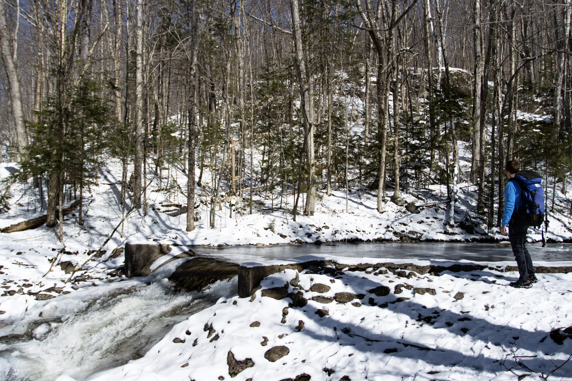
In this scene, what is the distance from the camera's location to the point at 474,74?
1880 cm

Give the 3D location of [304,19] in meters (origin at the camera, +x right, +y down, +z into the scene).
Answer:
(1.01, -9.21, 17.67)

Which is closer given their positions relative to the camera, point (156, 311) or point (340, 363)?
point (340, 363)

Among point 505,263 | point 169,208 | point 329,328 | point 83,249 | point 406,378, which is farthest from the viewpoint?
point 169,208

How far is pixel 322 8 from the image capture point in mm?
16172

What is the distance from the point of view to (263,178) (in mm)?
21609

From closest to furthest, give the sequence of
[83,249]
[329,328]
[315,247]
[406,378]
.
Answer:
[406,378] → [329,328] → [83,249] → [315,247]

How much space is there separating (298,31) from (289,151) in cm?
597

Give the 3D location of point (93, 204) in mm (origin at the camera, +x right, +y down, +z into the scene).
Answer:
(-9021, 659, 15336)

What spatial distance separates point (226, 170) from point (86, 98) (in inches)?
402

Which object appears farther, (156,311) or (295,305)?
(156,311)

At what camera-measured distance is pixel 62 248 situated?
1077cm

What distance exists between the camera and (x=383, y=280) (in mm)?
5195

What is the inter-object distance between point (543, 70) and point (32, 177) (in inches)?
1523

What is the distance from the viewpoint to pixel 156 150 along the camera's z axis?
23.0 meters

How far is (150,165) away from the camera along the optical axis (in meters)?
21.8

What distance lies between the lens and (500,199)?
13.8 meters

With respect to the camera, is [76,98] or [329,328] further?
[76,98]

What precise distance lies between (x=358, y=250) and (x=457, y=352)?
850cm

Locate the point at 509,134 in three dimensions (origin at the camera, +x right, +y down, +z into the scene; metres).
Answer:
(10.04, -2.50, 14.70)

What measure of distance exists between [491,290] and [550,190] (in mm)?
20148

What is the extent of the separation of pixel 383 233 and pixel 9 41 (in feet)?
61.6

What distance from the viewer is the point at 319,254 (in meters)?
7.02
